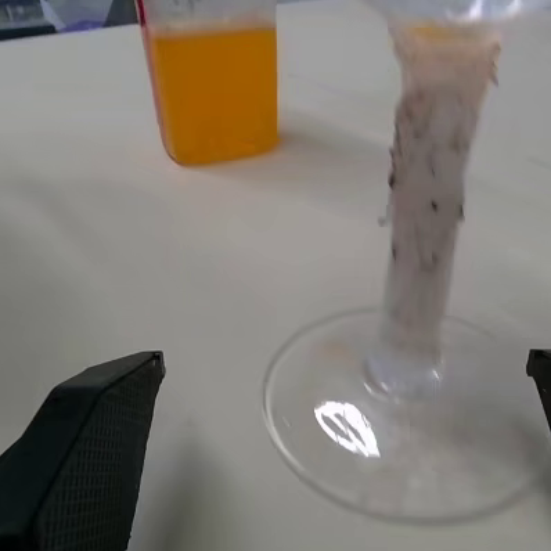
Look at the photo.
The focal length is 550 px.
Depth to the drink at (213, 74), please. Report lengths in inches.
about 9.8 in
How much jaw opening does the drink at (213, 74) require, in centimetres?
about 5.9 cm
